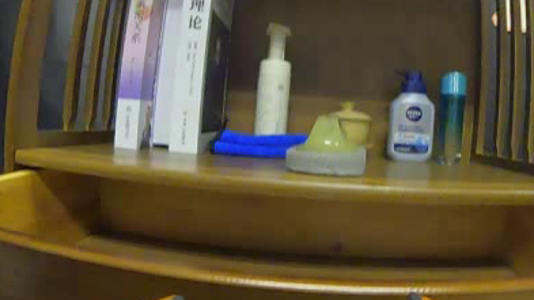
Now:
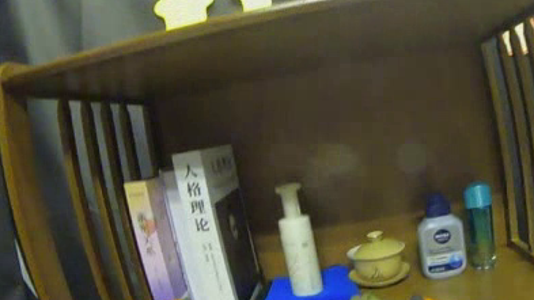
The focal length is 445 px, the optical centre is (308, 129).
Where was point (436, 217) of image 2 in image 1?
[412, 93]
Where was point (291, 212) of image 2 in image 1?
[275, 54]
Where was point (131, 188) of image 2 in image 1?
out of view
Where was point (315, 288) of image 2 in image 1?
[279, 131]
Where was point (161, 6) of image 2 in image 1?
out of view
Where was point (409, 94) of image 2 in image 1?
out of view
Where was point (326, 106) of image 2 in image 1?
out of view
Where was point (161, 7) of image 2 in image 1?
out of view
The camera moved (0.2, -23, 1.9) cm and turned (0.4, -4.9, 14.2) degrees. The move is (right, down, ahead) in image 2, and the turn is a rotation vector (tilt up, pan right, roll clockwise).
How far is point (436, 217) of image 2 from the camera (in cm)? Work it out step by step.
Same point in image 1: (412, 93)
Lens distortion: too large to triangulate
Depth: about 57.5 cm
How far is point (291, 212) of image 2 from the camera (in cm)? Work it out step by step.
Same point in image 1: (275, 54)
Lens distortion: too large to triangulate
Depth: about 58.7 cm
